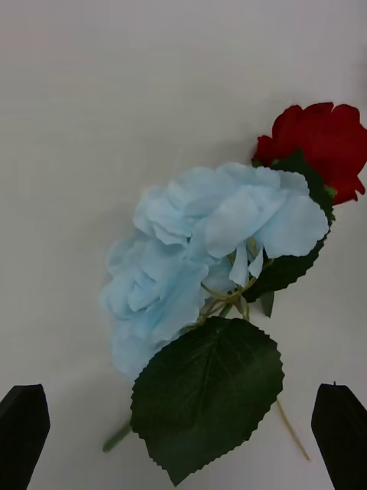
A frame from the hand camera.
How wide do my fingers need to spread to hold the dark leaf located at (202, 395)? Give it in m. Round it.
~0.09 m
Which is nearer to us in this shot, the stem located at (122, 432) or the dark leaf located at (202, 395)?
the dark leaf
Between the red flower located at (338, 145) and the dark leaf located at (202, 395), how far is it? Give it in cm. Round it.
~19 cm
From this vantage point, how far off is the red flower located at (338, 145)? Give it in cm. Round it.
~21 cm
